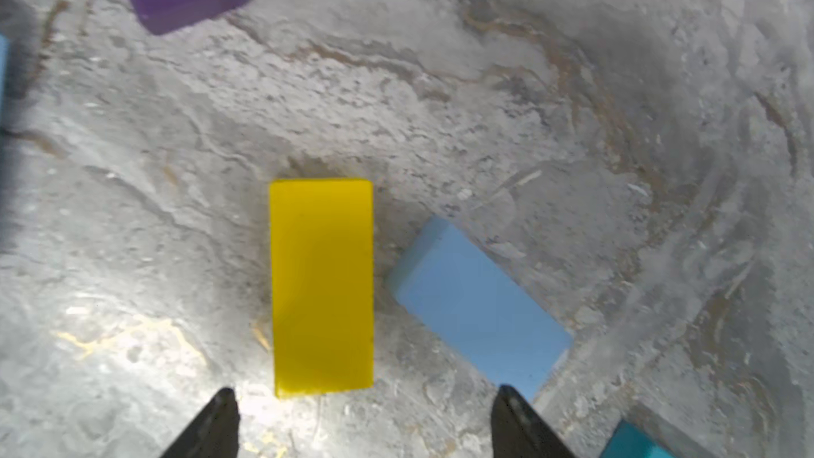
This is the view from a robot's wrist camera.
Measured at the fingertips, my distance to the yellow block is 3 centimetres.
